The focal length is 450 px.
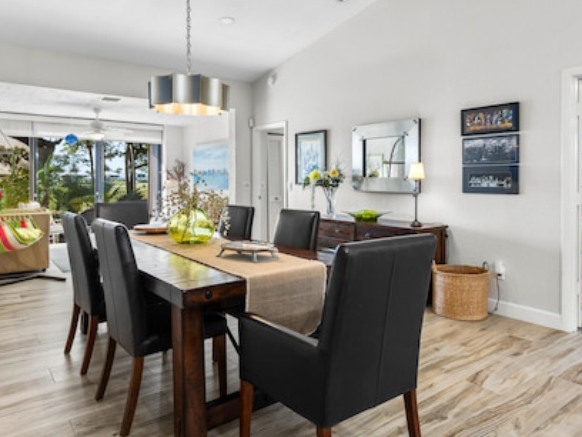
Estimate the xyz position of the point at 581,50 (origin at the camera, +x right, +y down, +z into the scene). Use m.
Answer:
(2.16, -1.25, 3.29)

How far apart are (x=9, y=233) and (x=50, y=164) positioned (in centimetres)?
459

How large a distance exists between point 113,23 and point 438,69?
334cm

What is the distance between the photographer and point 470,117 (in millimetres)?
3972

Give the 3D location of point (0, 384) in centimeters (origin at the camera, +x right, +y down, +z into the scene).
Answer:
(-167, 95, 261)

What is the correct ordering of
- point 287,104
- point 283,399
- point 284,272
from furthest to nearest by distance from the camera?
point 287,104 > point 284,272 > point 283,399

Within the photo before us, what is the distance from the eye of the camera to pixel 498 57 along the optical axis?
3776 mm

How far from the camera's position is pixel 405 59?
451cm

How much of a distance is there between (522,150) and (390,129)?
4.48ft

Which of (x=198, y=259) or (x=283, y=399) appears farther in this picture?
(x=198, y=259)

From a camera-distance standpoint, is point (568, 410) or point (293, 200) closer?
point (568, 410)

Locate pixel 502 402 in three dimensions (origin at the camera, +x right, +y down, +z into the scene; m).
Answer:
(1.13, 0.97, 2.49)

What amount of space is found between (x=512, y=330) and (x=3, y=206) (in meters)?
5.37

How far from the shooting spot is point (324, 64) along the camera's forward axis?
5.44 m

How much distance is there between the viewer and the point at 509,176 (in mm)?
3764

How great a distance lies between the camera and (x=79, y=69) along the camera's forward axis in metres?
5.14

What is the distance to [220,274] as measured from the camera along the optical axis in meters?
2.11

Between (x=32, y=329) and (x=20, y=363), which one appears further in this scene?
(x=32, y=329)

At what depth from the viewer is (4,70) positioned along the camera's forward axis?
184 inches

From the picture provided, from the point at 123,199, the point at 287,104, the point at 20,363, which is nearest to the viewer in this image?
the point at 20,363

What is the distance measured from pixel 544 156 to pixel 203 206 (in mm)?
2708

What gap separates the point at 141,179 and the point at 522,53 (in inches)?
320

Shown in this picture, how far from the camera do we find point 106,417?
228 centimetres
